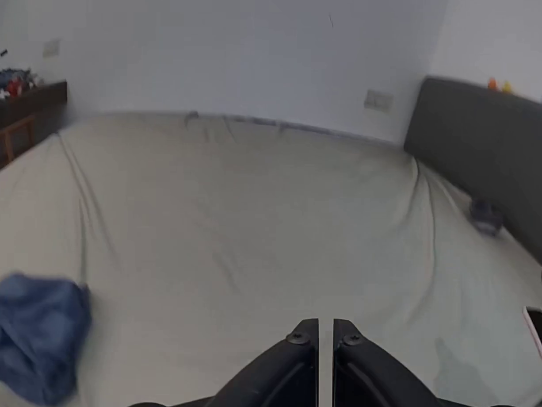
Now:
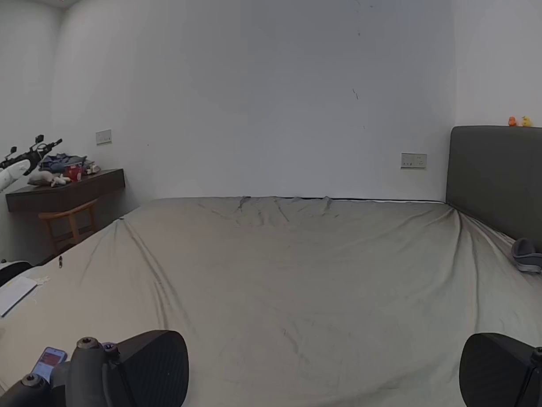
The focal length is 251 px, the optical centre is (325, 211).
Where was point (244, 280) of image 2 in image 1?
[178, 200]
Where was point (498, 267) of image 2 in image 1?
[455, 221]
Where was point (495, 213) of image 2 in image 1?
[455, 168]
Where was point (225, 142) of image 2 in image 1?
[179, 53]
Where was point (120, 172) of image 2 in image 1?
[63, 85]
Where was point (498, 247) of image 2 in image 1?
[456, 202]
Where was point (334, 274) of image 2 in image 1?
[280, 200]
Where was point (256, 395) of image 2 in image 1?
[181, 340]
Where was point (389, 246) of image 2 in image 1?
[343, 179]
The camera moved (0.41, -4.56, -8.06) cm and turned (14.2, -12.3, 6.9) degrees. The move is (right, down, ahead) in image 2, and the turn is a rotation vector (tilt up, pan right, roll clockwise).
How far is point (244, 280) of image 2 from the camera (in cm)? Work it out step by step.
In image 1: (178, 200)
Lens distortion: too large to triangulate
Depth ≈ 67.7 cm
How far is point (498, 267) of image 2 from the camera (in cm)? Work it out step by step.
In image 1: (455, 221)
Lens distortion: too large to triangulate
Depth ≈ 72.6 cm
